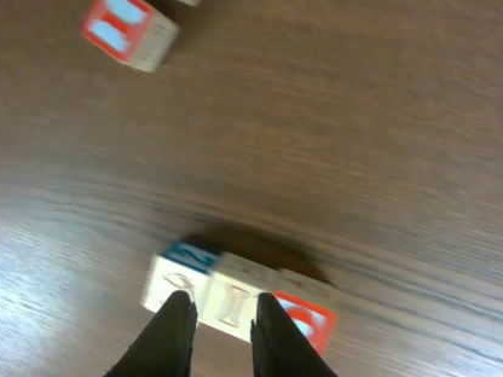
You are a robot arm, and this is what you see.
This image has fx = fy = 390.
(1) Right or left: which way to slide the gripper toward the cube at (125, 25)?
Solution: Going by the photo, left.
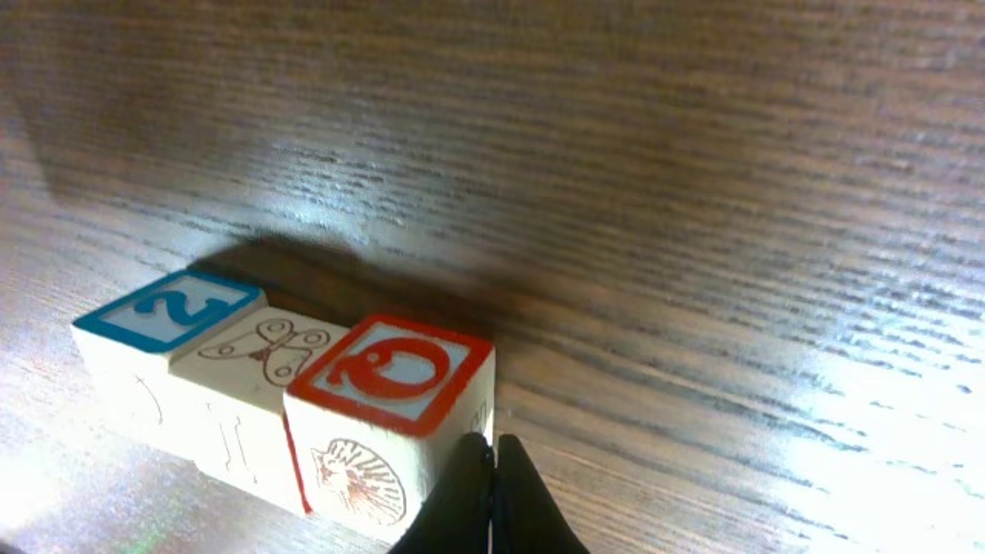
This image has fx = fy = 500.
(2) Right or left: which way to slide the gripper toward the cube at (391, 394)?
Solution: Going by the photo, left.
